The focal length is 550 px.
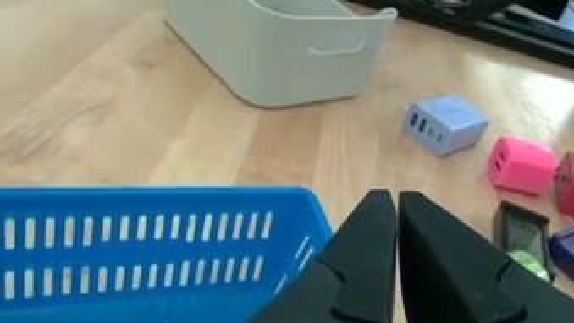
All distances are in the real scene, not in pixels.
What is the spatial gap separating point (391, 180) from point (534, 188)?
11.6 cm

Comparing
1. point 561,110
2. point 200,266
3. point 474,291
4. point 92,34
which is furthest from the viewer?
point 561,110

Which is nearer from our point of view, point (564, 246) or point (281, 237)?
point (281, 237)

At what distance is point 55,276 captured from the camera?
0.249 m

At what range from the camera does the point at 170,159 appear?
35.7cm

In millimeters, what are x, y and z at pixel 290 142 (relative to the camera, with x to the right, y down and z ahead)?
(4, -14, 405)

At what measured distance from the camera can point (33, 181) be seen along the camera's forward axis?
1.033 ft

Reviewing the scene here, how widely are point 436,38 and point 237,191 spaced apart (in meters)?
0.506

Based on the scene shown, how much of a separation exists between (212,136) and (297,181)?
0.069 metres

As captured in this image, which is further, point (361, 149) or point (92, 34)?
point (92, 34)

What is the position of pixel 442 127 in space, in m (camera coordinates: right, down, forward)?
(0.124, -0.027, 0.426)

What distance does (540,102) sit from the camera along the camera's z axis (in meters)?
0.584

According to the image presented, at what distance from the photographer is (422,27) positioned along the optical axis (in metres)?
0.701

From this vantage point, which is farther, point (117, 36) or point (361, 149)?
point (117, 36)

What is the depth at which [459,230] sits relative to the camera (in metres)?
0.085

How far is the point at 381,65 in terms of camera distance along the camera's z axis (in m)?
0.562

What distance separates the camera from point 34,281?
9.74 inches

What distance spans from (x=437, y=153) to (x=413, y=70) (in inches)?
6.41

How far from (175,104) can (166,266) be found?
0.173m

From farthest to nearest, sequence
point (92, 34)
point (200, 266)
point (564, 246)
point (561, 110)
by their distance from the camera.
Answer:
point (561, 110), point (92, 34), point (564, 246), point (200, 266)

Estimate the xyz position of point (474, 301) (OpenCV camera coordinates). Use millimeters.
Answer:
(22, 16, 64)

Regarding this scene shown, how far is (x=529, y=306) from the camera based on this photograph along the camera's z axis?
2.42 inches

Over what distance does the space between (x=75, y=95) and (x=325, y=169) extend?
0.181 m
